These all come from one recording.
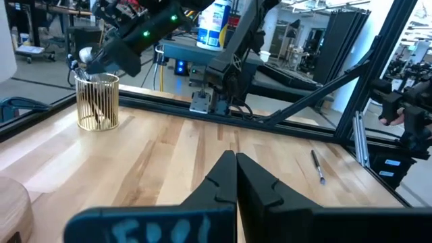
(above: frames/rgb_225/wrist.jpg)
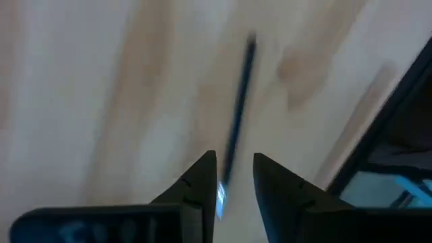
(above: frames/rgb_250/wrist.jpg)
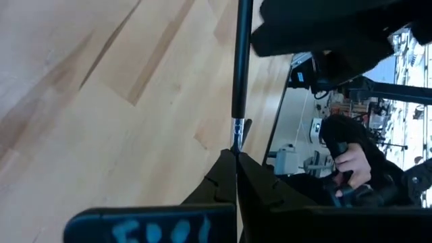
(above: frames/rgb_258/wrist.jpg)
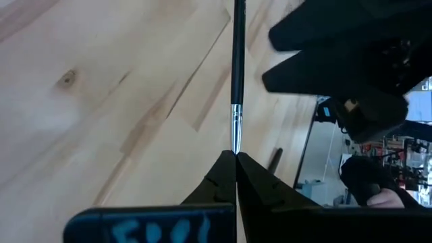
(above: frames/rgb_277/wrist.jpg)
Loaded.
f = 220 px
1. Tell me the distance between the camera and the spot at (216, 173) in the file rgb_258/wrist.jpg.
8.1 cm
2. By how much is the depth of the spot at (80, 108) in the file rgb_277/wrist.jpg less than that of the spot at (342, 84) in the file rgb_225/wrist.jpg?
40.7 cm
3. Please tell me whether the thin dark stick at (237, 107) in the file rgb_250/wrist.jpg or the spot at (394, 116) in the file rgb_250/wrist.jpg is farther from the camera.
the spot at (394, 116) in the file rgb_250/wrist.jpg
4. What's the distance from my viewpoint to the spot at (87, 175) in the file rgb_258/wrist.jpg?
14.9 cm
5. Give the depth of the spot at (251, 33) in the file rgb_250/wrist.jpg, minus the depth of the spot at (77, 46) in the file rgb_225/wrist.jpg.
-312.5 cm
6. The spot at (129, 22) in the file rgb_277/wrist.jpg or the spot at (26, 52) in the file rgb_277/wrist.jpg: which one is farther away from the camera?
the spot at (129, 22) in the file rgb_277/wrist.jpg
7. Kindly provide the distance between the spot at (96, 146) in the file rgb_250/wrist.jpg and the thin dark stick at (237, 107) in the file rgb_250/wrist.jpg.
9.5 cm
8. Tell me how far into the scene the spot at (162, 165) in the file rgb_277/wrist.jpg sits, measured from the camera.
20.4 cm
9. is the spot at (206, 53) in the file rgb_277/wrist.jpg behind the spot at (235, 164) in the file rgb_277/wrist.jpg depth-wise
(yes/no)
yes
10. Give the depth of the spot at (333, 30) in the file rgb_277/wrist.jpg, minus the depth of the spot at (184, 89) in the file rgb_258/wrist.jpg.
-15.6 cm
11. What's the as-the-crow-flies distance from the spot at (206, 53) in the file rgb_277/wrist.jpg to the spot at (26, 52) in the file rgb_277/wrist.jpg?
16.4 cm
